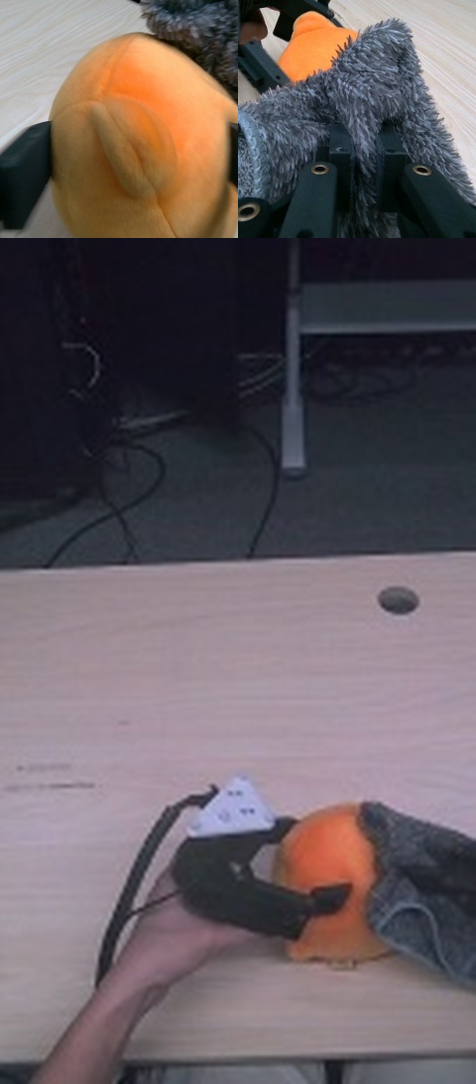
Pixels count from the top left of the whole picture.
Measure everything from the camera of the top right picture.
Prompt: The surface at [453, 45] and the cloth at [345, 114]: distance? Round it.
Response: 31 centimeters

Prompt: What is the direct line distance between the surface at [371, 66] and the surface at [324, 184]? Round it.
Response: 5 centimeters

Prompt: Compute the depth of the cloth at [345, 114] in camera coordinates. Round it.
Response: 9 centimeters

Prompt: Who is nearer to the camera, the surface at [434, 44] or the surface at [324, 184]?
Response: the surface at [324, 184]

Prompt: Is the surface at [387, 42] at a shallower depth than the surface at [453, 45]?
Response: yes

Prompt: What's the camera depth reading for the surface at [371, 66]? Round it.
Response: 9 centimeters

